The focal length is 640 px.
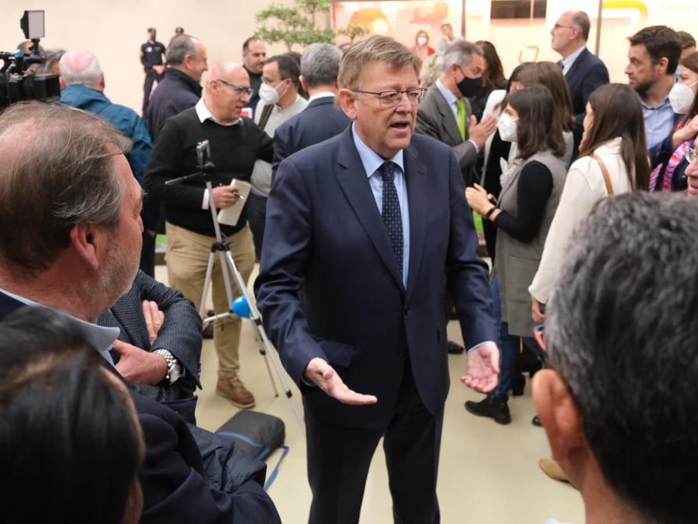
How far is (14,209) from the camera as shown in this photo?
3.44 feet

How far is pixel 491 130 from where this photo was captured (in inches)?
144

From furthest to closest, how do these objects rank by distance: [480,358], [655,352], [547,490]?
[547,490] → [480,358] → [655,352]

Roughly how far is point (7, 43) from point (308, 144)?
31.3 feet

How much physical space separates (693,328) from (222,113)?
9.89 feet

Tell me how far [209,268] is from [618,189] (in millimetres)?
1993

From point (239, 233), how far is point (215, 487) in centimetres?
261

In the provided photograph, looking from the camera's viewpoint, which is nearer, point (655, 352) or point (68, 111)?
point (655, 352)

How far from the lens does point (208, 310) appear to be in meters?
4.64

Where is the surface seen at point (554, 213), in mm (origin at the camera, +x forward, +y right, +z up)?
(2803, 906, 212)

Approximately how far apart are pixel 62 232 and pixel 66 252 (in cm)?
4

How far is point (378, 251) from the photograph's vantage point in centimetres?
178

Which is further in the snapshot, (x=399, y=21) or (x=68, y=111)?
(x=399, y=21)

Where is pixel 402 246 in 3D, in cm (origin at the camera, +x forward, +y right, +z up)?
(184, 15, 4)

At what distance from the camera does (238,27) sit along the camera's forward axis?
424 inches

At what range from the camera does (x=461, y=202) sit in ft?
6.42

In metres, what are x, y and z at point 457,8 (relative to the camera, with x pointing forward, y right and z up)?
(10.28, 1.75, 4.09)

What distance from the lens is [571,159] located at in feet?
11.5

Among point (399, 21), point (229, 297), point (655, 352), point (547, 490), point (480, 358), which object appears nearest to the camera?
point (655, 352)

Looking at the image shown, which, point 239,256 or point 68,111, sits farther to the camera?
point 239,256

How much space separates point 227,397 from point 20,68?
1.93 m

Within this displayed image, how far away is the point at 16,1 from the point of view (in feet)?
34.6

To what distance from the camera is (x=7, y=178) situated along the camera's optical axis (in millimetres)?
1044
